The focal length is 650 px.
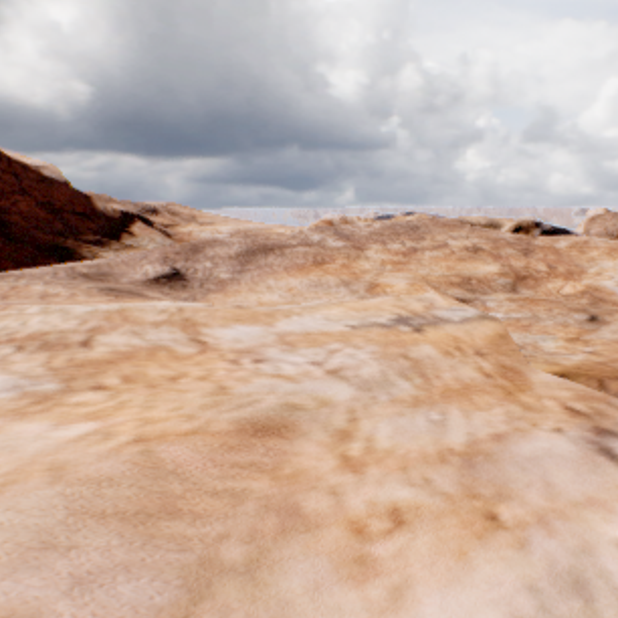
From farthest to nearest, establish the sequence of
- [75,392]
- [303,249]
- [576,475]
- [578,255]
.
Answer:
[578,255]
[303,249]
[75,392]
[576,475]

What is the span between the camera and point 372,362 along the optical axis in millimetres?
5902

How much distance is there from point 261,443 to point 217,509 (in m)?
0.82

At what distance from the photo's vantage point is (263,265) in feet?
58.0

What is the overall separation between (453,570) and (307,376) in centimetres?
295

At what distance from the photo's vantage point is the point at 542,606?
255 cm

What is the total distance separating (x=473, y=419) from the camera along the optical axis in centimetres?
460

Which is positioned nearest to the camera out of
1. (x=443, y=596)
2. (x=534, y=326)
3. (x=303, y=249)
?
(x=443, y=596)

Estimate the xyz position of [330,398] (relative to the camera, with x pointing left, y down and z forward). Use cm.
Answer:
(-19, 73, 510)

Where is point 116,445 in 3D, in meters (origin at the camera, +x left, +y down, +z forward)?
(1.18, 0.88, 4.20)

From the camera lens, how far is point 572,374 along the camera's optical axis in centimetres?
865

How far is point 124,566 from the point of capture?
303cm

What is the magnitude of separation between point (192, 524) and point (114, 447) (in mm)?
1019

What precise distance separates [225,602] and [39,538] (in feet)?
3.33

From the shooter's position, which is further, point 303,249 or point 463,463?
point 303,249

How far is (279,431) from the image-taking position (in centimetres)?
449

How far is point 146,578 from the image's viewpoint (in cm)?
296

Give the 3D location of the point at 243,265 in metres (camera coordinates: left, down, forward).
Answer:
(1.62, -1.07, 17.54)

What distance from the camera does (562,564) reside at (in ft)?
9.29

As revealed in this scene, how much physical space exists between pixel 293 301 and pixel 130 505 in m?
11.6

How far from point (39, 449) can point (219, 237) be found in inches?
634

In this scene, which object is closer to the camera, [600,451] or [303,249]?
[600,451]

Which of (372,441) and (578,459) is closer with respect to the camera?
(578,459)
